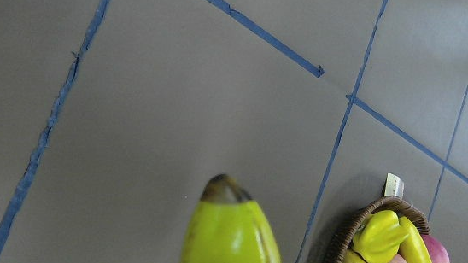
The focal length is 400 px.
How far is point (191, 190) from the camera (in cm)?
41.7
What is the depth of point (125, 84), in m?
0.354
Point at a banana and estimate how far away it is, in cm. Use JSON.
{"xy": [230, 253], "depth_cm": 14.8}
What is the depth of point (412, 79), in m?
0.680
